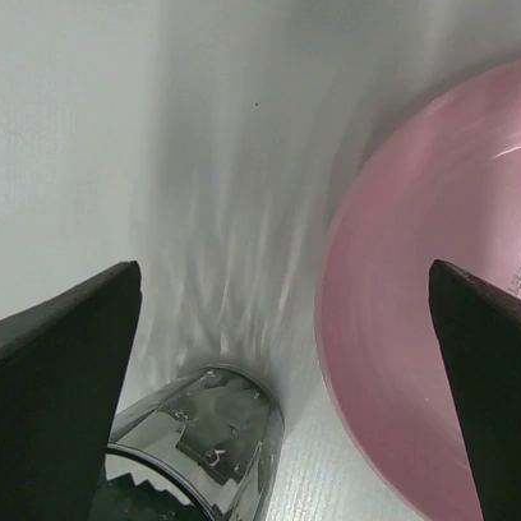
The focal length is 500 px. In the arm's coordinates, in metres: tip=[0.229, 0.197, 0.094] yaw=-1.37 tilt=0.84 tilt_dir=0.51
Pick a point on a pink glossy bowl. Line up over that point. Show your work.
Pink glossy bowl: at (511, 266)
Going straight down, the gripper lands at: (326, 248)
Offset right in the image ≈ 0.071 m
Offset up in the image ≈ -0.008 m
Image right, in the arm's axes = (cos(yaw), sin(yaw)) = (cos(-1.37), sin(-1.37)) = (0.199, -0.980)
Image up, in the arm's axes = (-sin(yaw), cos(yaw)) = (0.980, 0.199)
Move = offset right * image right + offset up * image up = 0.071 * (0.199, -0.980) + (-0.008) * (0.980, 0.199) = (0.006, -0.071) m
Goal = tip + move = (0.229, 0.197) + (0.006, -0.071) = (0.235, 0.126) m
Length of the move = sqrt(0.006^2 + (-0.071)^2) = 0.071 m
Lined up to begin with (within 0.02 m)? 0.071 >= 0.02, so no
